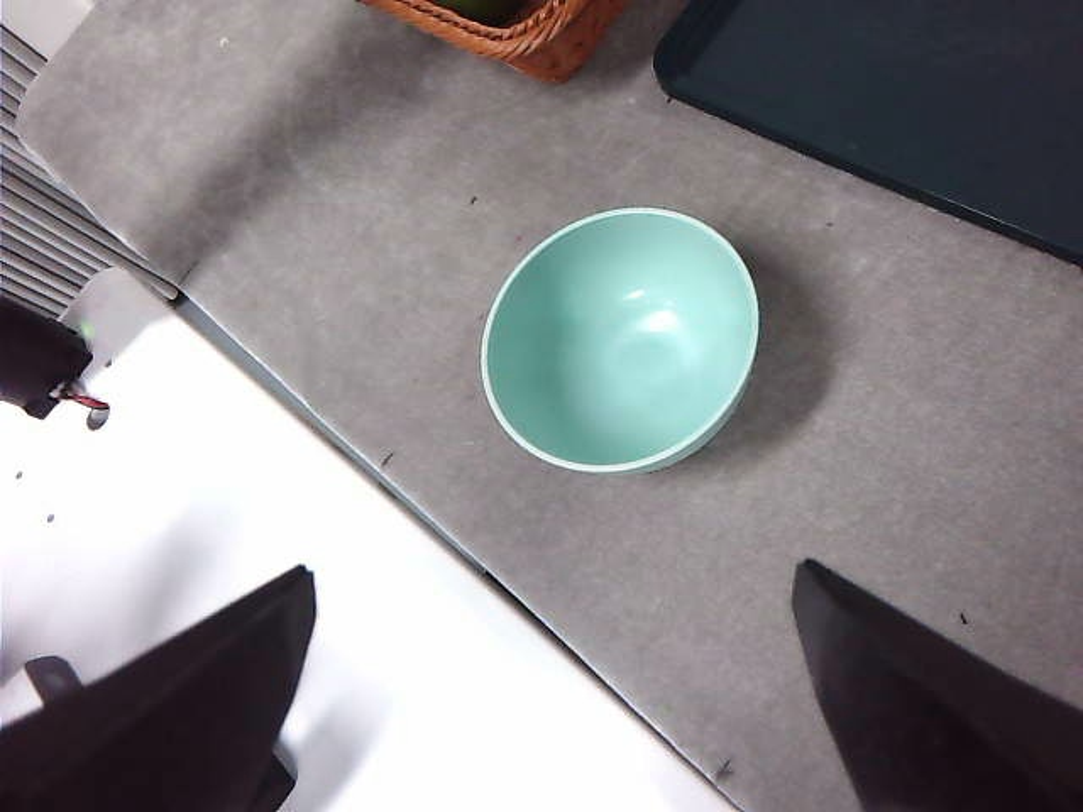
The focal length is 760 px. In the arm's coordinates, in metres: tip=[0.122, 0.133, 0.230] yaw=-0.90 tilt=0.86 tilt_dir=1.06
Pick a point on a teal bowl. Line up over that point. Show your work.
Teal bowl: at (621, 339)
Where the gripper would land: (768, 678)
Offset right in the picture ~ -0.052 m
Offset up in the picture ~ 0.155 m
Picture right, in the arm's axes = (cos(yaw), sin(yaw)) = (cos(-0.90), sin(-0.90)) = (0.622, -0.783)
Picture up, in the arm's axes = (-sin(yaw), cos(yaw)) = (0.783, 0.622)
Move = offset right * picture right + offset up * picture up = -0.052 * (0.622, -0.783) + 0.155 * (0.783, 0.622) = (0.089, 0.137) m
Target = tip + move = (0.122, 0.133) + (0.089, 0.137) = (0.211, 0.270) m
Distance to move = sqrt(0.089**2 + 0.137**2) = 0.163 m
Already lined up (within 0.02 m)? 0.163 >= 0.02, so no
